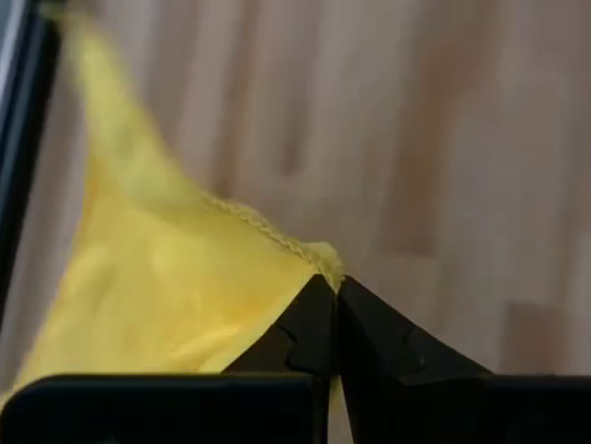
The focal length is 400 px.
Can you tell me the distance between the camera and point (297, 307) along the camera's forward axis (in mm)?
81

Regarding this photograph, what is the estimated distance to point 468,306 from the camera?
24.2 cm

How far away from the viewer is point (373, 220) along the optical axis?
25.1cm

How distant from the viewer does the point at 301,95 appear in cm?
26.2

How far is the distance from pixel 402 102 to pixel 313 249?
11.1 cm

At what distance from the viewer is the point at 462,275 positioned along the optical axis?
9.61 inches

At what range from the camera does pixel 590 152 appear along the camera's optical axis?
246 millimetres

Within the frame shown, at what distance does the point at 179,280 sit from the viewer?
0.24m

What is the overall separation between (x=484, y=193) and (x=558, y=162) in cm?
5.1

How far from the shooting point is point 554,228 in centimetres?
24.3

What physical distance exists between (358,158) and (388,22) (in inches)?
3.71

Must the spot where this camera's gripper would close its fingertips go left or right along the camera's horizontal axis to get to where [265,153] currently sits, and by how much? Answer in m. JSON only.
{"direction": "left", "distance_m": 0.031}

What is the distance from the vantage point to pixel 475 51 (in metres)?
0.26

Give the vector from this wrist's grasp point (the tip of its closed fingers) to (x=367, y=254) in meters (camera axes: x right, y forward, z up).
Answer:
(0.033, 0.140, 0.000)

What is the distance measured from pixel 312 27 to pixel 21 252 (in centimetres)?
24.3

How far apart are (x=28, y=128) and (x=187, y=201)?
120 mm

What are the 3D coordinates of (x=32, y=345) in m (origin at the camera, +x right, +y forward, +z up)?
(-0.169, 0.255, -0.079)

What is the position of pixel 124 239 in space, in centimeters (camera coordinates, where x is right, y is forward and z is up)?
(-10.8, 25.4, -1.1)

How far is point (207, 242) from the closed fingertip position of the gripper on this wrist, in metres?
0.15

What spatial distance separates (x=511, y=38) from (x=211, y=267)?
0.795 ft

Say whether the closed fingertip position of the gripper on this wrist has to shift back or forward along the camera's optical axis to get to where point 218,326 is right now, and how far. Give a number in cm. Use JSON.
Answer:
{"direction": "forward", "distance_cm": 12.3}

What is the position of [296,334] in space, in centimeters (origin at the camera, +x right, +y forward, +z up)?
(0.0, 6.9, -1.9)
